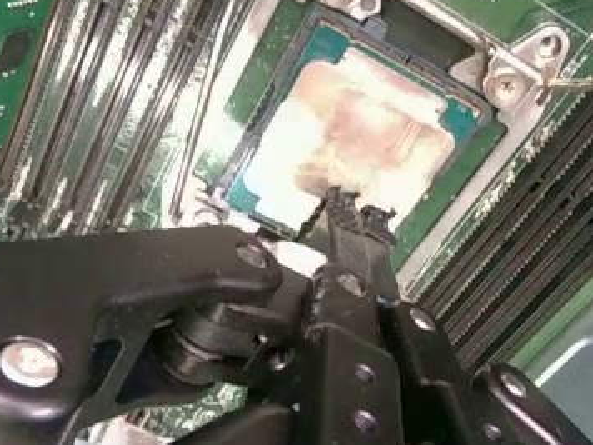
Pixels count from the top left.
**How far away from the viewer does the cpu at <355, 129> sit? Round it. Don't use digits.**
Sixteen centimetres.

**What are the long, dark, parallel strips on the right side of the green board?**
Memory module slots

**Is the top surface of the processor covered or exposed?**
Exposed

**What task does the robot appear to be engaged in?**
The robot appears to be working on computer hardware, with its gripper positioned at a processor on a circuit board.

